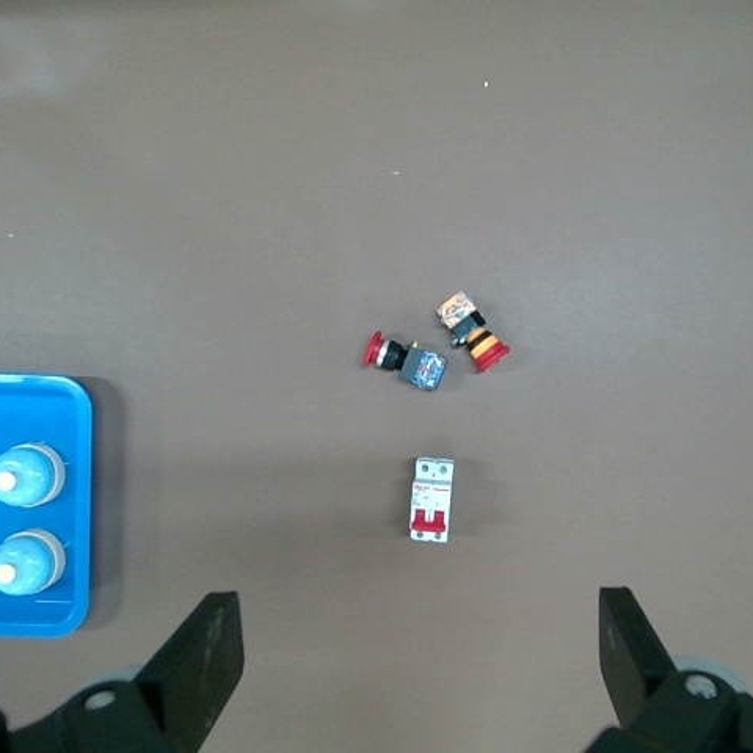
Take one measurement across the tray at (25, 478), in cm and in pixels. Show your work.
Actual size ≈ 26.0 cm
Opposite edges: (25, 375), (25, 636)
Size in the image = 636 - 375 = 261 px
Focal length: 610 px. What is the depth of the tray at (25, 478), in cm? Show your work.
Depth = focal length · actual size / size in the image = 610 · 26.0 / 261 = 60.8 cm
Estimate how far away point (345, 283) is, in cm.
61.9
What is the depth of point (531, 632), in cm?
62.5
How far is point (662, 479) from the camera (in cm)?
61.9
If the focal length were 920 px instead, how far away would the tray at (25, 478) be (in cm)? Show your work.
Depth = focal length · actual size / size in the image = 920 · 26.0 / 261 = 91.6 cm
